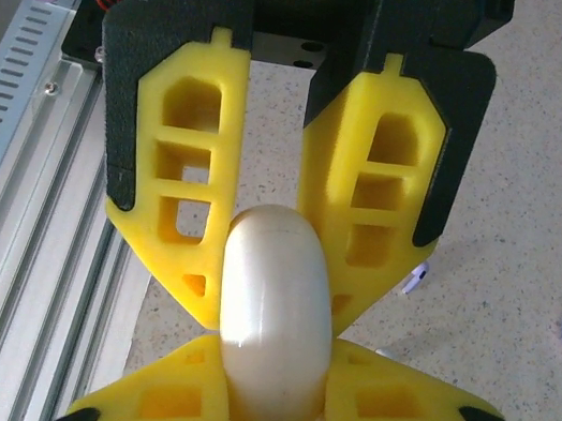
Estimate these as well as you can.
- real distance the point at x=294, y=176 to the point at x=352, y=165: 28.1 cm
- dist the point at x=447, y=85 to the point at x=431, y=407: 5.6 cm
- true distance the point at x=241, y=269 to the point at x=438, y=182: 4.3 cm
